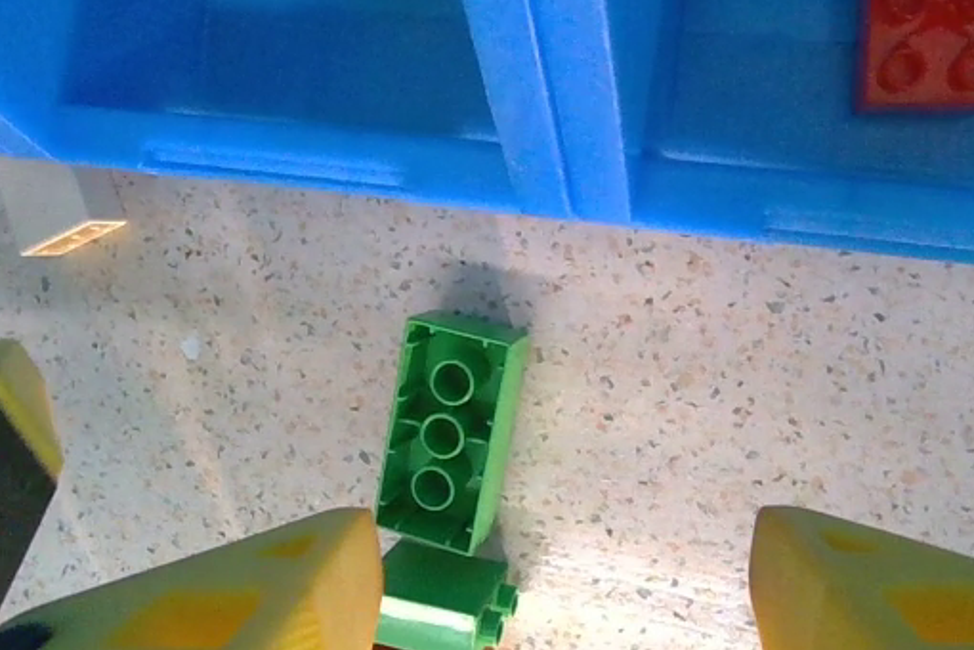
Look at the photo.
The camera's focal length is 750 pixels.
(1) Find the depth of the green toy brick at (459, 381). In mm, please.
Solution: 217 millimeters.
